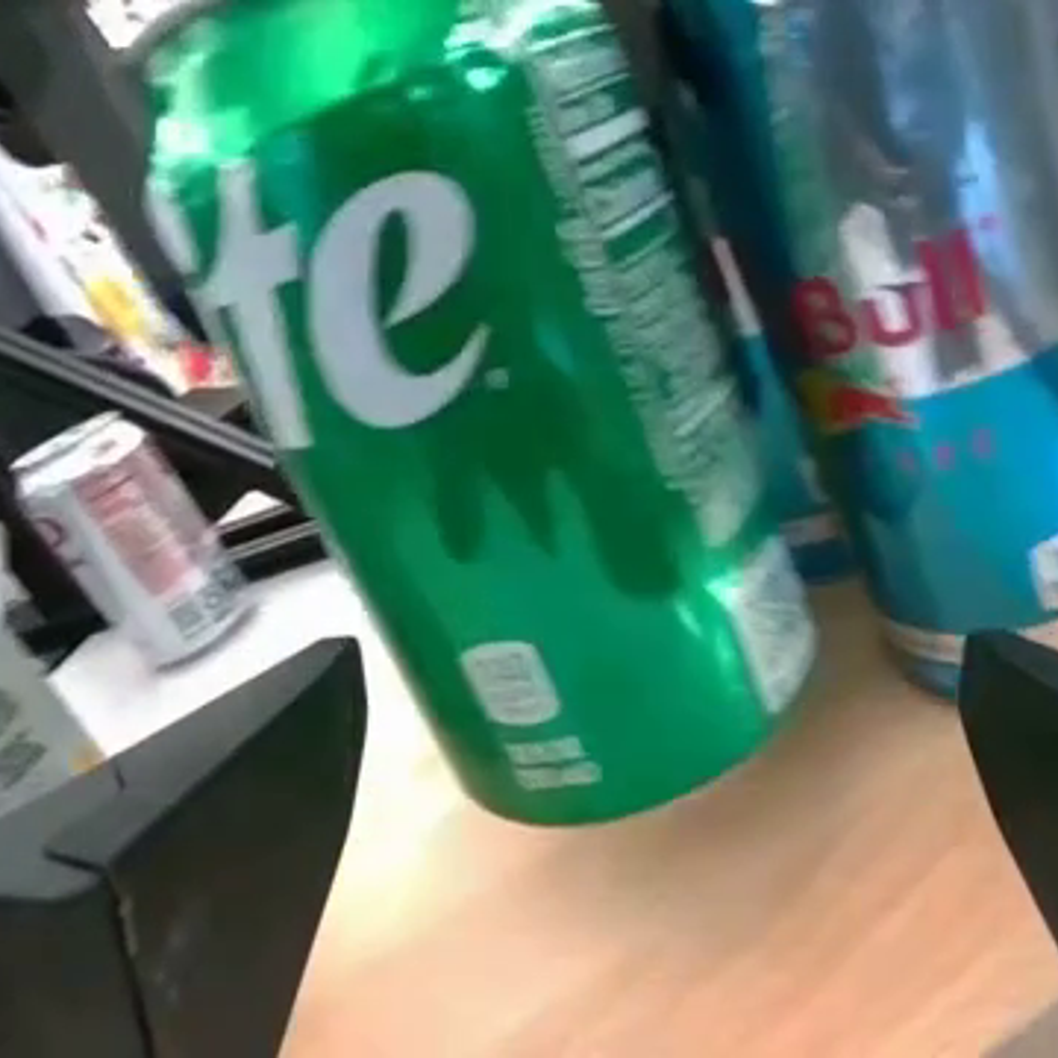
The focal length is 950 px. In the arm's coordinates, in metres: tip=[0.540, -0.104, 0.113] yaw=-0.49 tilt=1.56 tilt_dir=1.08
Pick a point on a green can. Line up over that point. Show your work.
Green can: at (492, 412)
Going straight down, the gripper lands: below the image
Error right in the image ≈ -0.007 m
Error up in the image ≈ 0.010 m
Image right, in the arm's axes = (cos(yaw), sin(yaw)) = (cos(-0.49), sin(-0.49)) = (0.882, -0.471)
Image up, in the arm's axes = (-sin(yaw), cos(yaw)) = (0.471, 0.882)
Move = error right × image right + error up × image up = -0.007 × (0.882, -0.471) + 0.010 × (0.471, 0.882) = (-0.001, 0.012) m
Goal = tip + move = (0.540, -0.104) + (-0.001, 0.012) = (0.539, -0.092) m
Length of the move = √((-0.001)² + 0.012²) = 0.012 m
Lined up before the move (within 0.02 m)? 0.012 < 0.02, so yes
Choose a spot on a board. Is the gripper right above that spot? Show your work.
Board: at (874, 883)
Going straight down, the gripper lands: below the image
Error right in the image ≈ 0.016 m
Error up in the image ≈ 0.027 m
Image right, in the arm's axes = (cos(yaw), sin(yaw)) = (cos(-0.49), sin(-0.49)) = (0.882, -0.471)
Image up, in the arm's axes = (-sin(yaw), cos(yaw)) = (0.471, 0.882)
Move = error right × image right + error up × image up = 0.016 × (0.882, -0.471) + 0.027 × (0.471, 0.882) = (0.027, 0.016) m
Goal = tip + move = (0.540, -0.104) + (0.027, 0.016) = (0.567, -0.088) m
Length of the move = √(0.027² + 0.016²) = 0.031 m
Lined up (within 0.02 m)? 0.031 ≥ 0.02, so no
